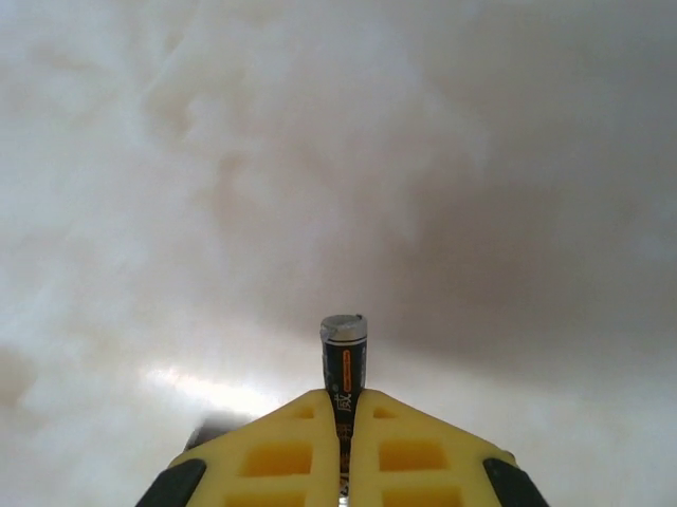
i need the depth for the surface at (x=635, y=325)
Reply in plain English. The depth at the surface at (x=635, y=325) is 105 millimeters.
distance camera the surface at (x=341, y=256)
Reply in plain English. In this image, the depth of the surface at (x=341, y=256) is roughly 112 millimeters.
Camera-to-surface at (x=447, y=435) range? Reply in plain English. Relative to the camera, the surface at (x=447, y=435) sits at a depth of 71 millimeters.
